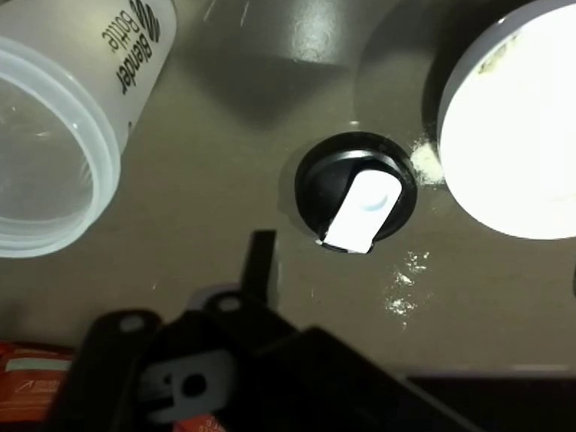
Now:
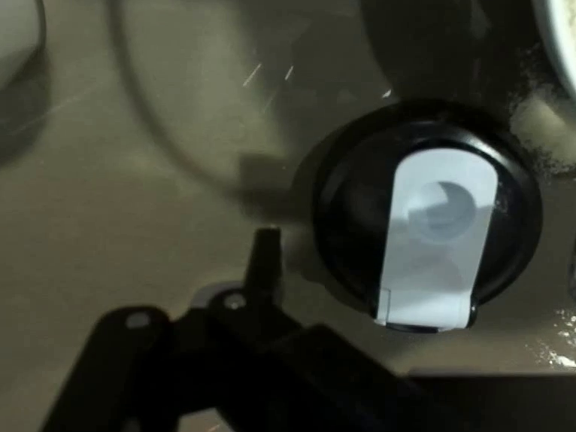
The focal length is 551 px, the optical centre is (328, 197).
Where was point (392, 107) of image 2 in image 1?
[355, 133]
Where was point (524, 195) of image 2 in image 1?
[409, 194]
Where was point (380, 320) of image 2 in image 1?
[320, 241]
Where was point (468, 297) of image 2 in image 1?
[371, 239]
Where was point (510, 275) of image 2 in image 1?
[392, 231]
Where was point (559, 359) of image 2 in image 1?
[402, 278]
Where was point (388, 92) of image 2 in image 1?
[354, 122]
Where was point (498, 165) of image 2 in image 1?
[402, 180]
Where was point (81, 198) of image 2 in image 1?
[156, 138]
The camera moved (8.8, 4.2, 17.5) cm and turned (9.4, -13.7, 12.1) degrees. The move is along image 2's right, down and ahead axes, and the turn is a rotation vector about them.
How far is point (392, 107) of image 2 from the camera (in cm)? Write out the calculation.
In image 1: (355, 133)
Lens distortion: small
Corrected for the turn = (355, 133) rotated by (-9.4, 13.7, -12.1) degrees = (485, 204)
Parallax in y = 204 - 107 = 97 px
Pixels from centre = 204 - 197 = 7 px
Depth = (focal length * move down - pixels from centre * move ahead) / parallax = (551 * 4.2 - 7 * 17.5) / 97 = (2314.2 - 122.5) / 97 = 2191.7 / 97 = 22.6 cm
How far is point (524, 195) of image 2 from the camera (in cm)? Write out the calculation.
In image 1: (409, 194)
Lens distortion: small
Corrected for the turn = (409, 194) rotated by (-9.4, 13.7, -12.1) degrees = (560, 255)
Parallax in y = 255 - 195 = 60 px
Pixels from centre = 255 - 197 = 58 px
Depth = (focal length * move down - pixels from centre * move ahead) / parallax = (551 * 4.2 - 58 * 17.5) / 60 = (2314.2 - 1015) / 60 = 1299.2 / 60 = 21.7 cm
